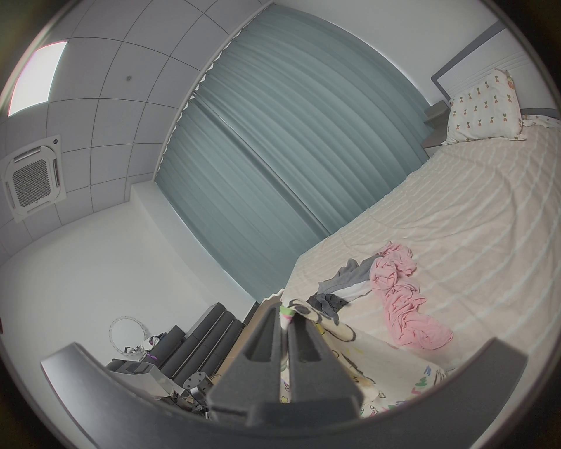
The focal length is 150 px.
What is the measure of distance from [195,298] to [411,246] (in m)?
2.612

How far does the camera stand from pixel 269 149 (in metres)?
1.452

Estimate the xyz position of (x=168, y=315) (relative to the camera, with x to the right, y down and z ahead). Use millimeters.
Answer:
(-1535, 1242, 1585)

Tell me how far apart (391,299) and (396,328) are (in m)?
0.083

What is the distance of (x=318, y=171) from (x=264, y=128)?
709 millimetres

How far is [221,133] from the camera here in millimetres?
1545

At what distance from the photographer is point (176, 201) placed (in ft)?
7.134

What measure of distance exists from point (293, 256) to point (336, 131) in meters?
1.412

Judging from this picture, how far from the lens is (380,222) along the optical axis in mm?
797

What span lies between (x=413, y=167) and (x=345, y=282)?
1336mm

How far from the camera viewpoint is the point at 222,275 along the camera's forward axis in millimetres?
2220

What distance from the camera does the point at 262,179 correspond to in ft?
5.203

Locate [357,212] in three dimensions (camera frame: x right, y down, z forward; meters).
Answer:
(0.761, -0.124, 1.380)

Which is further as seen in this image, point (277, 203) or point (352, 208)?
point (277, 203)

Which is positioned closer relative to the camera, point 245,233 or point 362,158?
point 362,158

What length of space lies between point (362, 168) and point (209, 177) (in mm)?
1764

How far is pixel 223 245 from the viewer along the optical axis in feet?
6.910

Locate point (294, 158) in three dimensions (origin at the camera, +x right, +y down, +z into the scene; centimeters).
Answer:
(14.0, -64.9, 141.0)

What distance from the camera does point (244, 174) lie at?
1627mm

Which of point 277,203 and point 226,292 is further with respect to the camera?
point 226,292

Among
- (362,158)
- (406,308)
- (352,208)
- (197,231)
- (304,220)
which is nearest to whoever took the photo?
(406,308)

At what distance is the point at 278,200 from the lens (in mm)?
1613

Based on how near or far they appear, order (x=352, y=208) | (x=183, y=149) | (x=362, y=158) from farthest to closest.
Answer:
(x=183, y=149), (x=352, y=208), (x=362, y=158)
